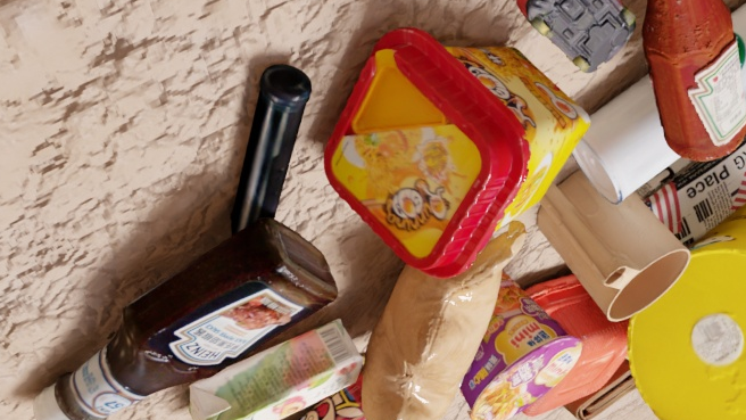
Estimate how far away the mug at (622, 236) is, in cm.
83.7
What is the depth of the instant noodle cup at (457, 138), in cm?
61.5
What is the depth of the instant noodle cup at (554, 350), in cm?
102.4
